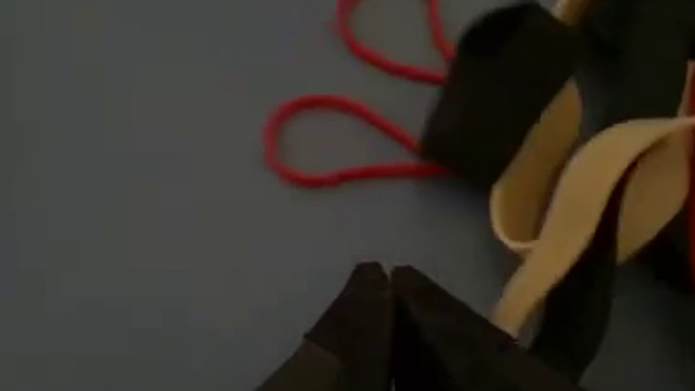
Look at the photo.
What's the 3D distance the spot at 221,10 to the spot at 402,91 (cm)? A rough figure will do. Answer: It's about 7 centimeters.
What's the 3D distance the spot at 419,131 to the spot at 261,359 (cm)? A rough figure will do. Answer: It's about 8 centimeters.
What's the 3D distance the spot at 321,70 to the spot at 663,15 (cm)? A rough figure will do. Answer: It's about 9 centimeters.
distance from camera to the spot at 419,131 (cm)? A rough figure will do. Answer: It's about 17 centimeters away.
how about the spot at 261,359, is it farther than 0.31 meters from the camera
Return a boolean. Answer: False
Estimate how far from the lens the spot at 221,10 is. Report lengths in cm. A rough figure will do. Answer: 20 centimeters from the camera.
